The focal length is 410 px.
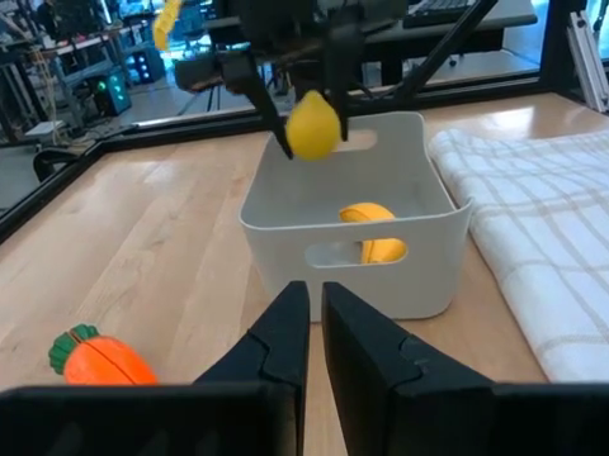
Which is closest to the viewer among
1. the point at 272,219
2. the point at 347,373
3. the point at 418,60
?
the point at 347,373

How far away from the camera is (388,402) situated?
6.1cm

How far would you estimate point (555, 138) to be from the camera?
1.525ft

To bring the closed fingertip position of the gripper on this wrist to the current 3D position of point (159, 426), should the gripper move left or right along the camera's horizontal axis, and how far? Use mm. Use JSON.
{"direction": "left", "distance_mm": 16}

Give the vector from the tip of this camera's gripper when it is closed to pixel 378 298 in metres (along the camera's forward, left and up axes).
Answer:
(0.151, -0.043, -0.024)

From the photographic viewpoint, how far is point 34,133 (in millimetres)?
3502

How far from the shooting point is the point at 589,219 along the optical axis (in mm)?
313

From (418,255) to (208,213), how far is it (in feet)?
0.892

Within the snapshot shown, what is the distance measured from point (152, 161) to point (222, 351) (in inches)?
17.09

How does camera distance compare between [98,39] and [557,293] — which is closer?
[557,293]

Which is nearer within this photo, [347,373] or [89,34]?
[347,373]

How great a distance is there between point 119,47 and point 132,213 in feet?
14.345

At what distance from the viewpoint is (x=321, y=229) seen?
233 millimetres

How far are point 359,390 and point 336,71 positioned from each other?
276mm

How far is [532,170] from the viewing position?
39.5 cm

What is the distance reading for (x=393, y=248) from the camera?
10.19 inches

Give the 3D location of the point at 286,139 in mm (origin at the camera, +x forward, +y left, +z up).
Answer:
(344, 16, 74)

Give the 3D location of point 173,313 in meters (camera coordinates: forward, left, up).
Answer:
(0.312, 0.102, -0.066)

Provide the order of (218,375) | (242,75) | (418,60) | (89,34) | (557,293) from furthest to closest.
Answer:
(89,34), (418,60), (242,75), (557,293), (218,375)

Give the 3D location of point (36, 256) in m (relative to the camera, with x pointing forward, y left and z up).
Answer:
(0.417, 0.286, -0.030)

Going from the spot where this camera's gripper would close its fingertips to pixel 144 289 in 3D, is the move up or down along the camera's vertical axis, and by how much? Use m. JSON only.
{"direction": "down", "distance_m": 0.032}

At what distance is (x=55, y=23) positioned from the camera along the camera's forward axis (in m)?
3.442

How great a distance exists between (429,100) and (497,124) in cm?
12.8

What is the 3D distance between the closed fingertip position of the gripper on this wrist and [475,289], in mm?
215

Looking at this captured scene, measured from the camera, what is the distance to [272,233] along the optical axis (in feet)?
0.779

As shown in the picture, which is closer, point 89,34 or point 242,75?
point 242,75

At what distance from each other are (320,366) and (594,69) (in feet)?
1.845
